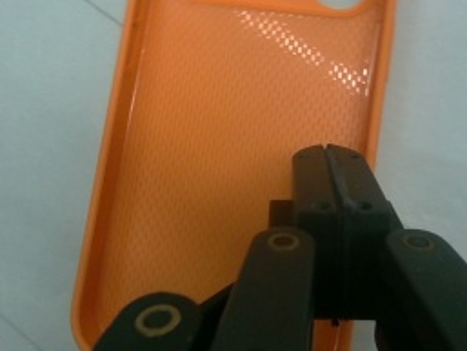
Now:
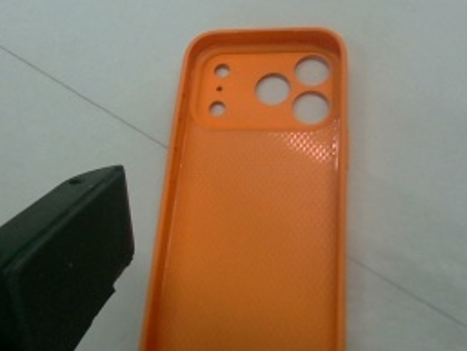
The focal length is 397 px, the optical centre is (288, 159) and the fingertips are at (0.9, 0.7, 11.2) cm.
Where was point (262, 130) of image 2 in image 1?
[266, 9]
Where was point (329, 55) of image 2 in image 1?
out of view
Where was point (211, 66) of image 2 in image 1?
out of view
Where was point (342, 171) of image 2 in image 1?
[378, 86]
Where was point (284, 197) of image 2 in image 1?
[291, 112]
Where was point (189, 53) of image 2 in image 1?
out of view
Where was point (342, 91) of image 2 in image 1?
out of view
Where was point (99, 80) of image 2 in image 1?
out of view
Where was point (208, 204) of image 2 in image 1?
[181, 111]
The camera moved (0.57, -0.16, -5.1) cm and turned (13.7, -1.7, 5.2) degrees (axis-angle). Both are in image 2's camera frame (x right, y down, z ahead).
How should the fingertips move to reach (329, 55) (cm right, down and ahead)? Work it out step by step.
Same point in image 1: out of view, so can't triangulate
Estimated depth ~ 18.9 cm
Right of the camera = (x - centre x) * depth / focal length = (329 - 288) * 18.9 / 397 = 2.0 cm
Down from the camera = (y - centre y) * depth / focal length = (55 - 159) * 18.9 / 397 = -5.0 cm
Offset = (right, down, depth) - fingertips = (2.0, -5.0, 18.9) - (0.9, 0.7, 11.2) = (1.1, -5.7, 7.7) cm
Between the fingers? no
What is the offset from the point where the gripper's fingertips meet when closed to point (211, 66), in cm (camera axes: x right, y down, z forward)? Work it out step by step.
Same point in image 1: out of view, so can't triangulate
Estimated depth ~ 19.5 cm
Right of the camera = (x - centre x) * depth / focal length = (211 - 288) * 19.5 / 397 = -3.8 cm
Down from the camera = (y - centre y) * depth / focal length = (66 - 159) * 19.5 / 397 = -4.6 cm
Offset = (right, down, depth) - fingertips = (-3.8, -4.6, 19.5) - (0.9, 0.7, 11.2) = (-4.7, -5.3, 8.3) cm
Between the fingers? no
